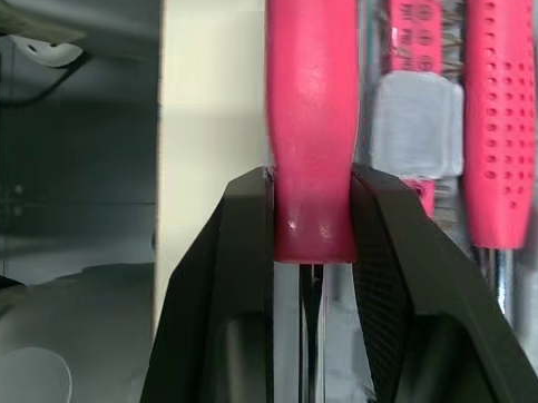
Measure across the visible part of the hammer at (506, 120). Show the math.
Real span ≈ 2.0 cm
Opposite edges: (466, 120), (535, 120)
Span in the image = 535 - 466 = 69 px
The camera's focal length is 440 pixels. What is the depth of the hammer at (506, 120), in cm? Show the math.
Distance from the camera = focal length * real span / span in the image = 440 * 2.0 / 69 = 12.8 cm
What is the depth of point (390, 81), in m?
0.127
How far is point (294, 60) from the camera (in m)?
0.089
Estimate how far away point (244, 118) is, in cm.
14.8
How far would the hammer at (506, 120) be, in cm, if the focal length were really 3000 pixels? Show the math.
Distance from the camera = focal length * real span / span in the image = 3000 * 2.0 / 69 = 87.0 cm
